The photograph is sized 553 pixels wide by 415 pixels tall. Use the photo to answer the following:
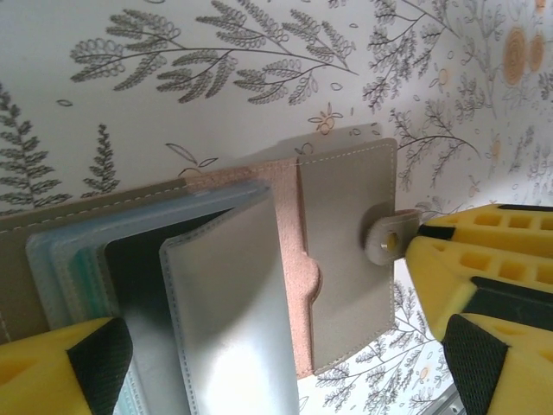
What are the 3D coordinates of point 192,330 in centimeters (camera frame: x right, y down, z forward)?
(-2.7, 3.8, 10.3)

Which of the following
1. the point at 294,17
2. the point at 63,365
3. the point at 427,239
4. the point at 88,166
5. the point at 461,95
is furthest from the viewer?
the point at 461,95

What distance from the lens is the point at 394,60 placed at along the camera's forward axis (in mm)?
164

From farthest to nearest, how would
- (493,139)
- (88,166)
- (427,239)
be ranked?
(493,139), (427,239), (88,166)

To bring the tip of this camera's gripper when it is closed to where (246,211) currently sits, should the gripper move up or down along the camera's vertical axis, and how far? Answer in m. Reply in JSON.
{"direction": "up", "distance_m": 0.033}

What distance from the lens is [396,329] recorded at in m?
0.21

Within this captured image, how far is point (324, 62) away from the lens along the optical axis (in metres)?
0.14

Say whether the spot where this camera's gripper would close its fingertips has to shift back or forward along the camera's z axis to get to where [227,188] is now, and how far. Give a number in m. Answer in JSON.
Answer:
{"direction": "forward", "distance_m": 0.024}

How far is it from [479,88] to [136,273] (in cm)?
23.3

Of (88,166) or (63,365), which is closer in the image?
(63,365)

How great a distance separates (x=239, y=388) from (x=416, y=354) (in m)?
0.16

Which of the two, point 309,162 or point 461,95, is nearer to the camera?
point 309,162

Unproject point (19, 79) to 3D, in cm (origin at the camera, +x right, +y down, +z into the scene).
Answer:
(-6.4, -3.2, 8.2)

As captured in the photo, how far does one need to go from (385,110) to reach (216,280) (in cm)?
11.9

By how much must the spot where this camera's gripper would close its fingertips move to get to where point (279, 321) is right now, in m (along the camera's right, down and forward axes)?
(-0.002, 0.008, 0.033)

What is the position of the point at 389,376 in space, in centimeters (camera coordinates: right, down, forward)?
(7.0, 10.8, 21.4)

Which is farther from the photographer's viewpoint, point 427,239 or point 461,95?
point 461,95

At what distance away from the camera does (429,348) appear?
0.24 meters

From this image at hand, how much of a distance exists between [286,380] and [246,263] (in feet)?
0.19

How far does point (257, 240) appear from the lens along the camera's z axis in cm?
11.2

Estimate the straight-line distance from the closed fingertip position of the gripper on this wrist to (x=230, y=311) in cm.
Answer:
2.3

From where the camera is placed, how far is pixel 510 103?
25.0 centimetres

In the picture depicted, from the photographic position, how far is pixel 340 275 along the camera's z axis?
15.2cm

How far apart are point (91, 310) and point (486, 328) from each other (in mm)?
101

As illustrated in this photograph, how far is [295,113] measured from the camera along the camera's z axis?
0.13 meters

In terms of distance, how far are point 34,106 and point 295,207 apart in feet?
0.29

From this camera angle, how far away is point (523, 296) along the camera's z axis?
108 mm
